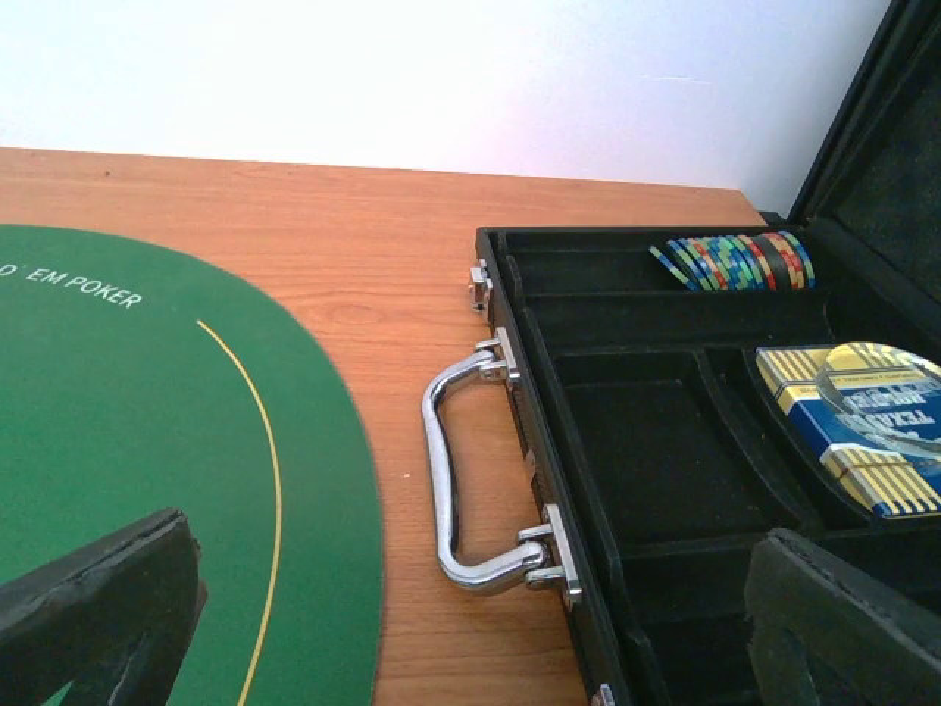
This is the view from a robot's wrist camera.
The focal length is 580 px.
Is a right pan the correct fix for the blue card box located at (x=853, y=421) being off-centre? yes
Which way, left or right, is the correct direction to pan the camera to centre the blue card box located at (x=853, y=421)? right
